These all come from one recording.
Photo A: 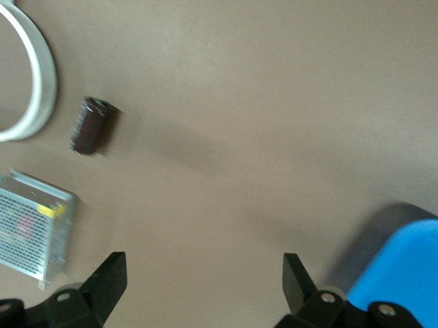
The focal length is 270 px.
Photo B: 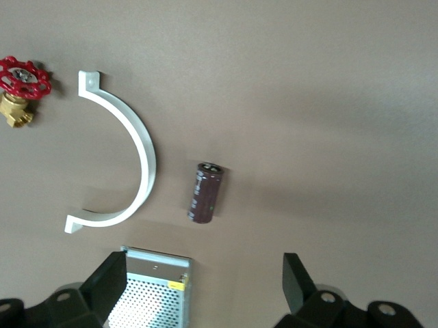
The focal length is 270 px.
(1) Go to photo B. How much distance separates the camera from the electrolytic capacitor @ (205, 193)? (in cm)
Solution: About 27.9 centimeters.
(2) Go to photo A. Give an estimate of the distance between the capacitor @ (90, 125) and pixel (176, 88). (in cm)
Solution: About 10.4 centimeters.
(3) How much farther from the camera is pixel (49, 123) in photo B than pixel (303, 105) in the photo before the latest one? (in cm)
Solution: 4.4 centimeters.
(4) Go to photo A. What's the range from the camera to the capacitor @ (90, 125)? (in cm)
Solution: About 29.0 centimeters.
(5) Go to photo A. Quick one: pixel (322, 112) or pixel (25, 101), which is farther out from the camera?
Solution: Pixel (25, 101).
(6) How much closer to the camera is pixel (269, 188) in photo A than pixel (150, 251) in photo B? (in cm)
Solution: 5.0 centimeters.
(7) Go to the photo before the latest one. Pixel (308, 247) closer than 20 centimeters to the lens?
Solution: No.
